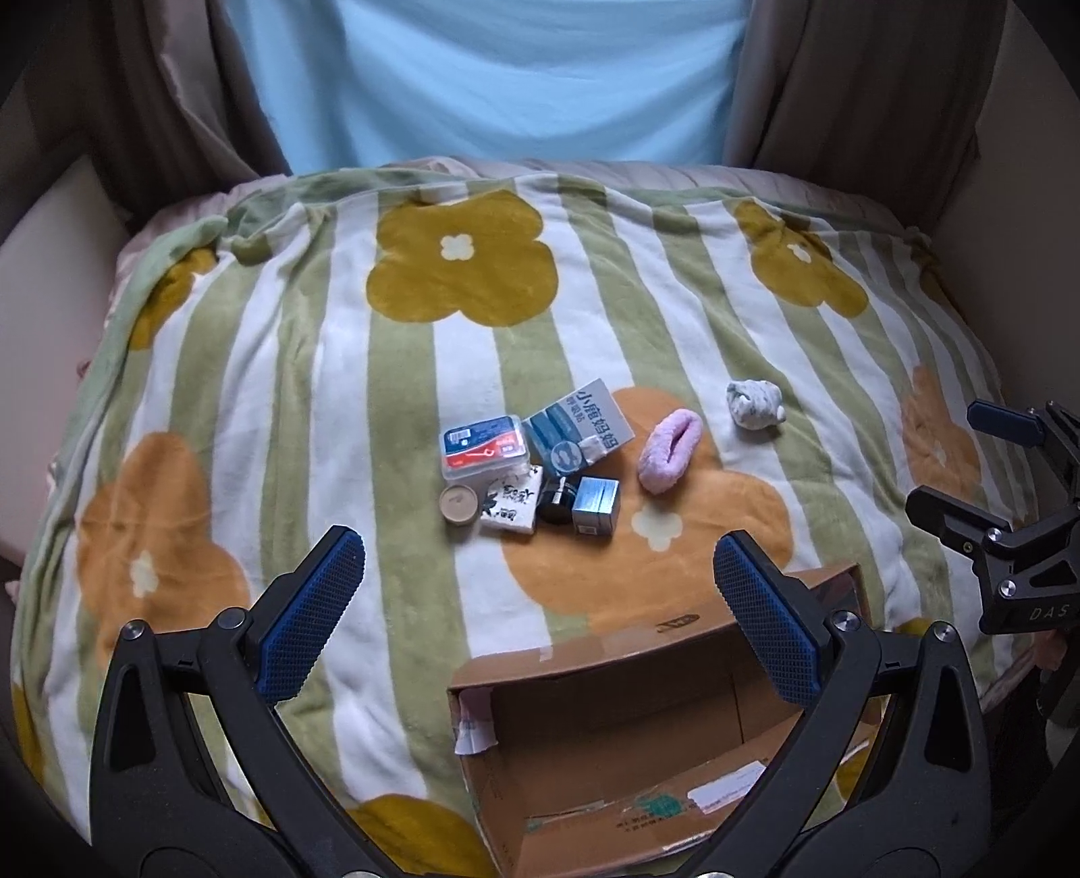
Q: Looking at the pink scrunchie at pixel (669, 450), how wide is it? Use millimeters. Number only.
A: 46
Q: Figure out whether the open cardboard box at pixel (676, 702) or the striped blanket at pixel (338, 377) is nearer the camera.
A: open cardboard box
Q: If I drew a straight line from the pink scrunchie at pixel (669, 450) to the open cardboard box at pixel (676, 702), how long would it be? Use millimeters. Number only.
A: 231
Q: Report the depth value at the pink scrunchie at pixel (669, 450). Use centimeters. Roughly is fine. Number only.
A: 37
